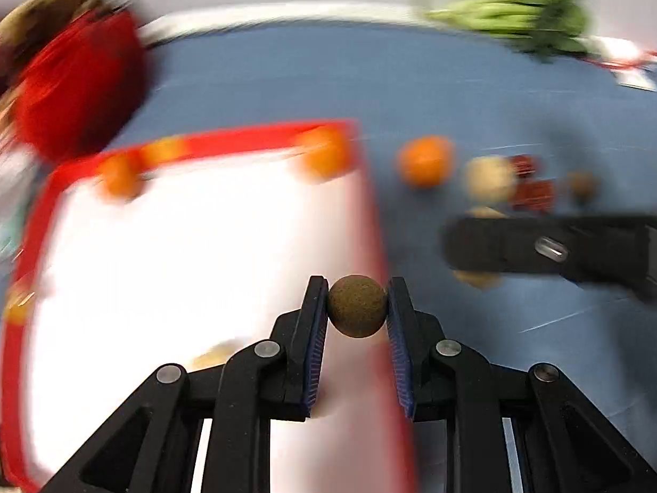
the orange-brown fruit at (426, 161) width, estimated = 1.5 inches
farther from lens, the small brown fruit at (355, 298) or the orange-brown fruit at (426, 161) = The orange-brown fruit
the red-rimmed white tray depth from viewpoint = 6.6 inches
